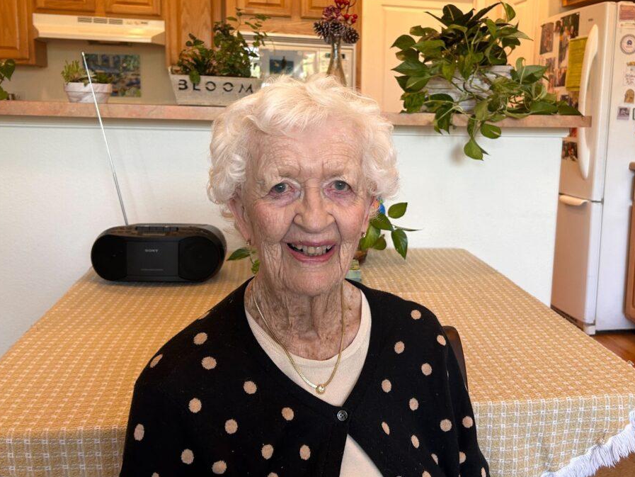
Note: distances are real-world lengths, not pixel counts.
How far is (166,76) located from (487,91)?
279 cm

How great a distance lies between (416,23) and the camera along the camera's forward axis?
4.24 m

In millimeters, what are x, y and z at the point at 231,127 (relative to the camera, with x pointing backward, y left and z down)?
(-929, 119, -153)

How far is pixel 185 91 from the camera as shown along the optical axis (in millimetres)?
1889

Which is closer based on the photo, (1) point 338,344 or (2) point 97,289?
(1) point 338,344

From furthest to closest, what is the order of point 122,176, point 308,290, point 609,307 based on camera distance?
point 609,307 → point 122,176 → point 308,290

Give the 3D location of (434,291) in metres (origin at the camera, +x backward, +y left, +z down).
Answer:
(-1.56, -0.27, 0.12)

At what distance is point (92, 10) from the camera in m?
3.74

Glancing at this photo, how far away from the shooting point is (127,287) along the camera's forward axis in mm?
1617

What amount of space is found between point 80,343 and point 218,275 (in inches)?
21.2

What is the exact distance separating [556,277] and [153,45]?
9.01 feet

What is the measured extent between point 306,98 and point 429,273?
930mm

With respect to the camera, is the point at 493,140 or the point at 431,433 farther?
the point at 493,140

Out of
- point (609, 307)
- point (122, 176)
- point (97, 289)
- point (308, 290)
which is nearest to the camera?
point (308, 290)

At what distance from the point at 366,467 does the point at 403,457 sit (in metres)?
0.06

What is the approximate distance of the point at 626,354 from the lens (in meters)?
3.17

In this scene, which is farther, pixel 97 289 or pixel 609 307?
pixel 609 307

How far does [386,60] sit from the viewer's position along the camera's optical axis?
13.7 ft

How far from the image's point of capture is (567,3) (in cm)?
364

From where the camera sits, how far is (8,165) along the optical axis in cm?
188

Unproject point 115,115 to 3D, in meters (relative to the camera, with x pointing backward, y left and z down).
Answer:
(-1.80, 0.54, -0.33)

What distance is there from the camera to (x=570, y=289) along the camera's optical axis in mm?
3549

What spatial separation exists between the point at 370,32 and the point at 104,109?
107 inches
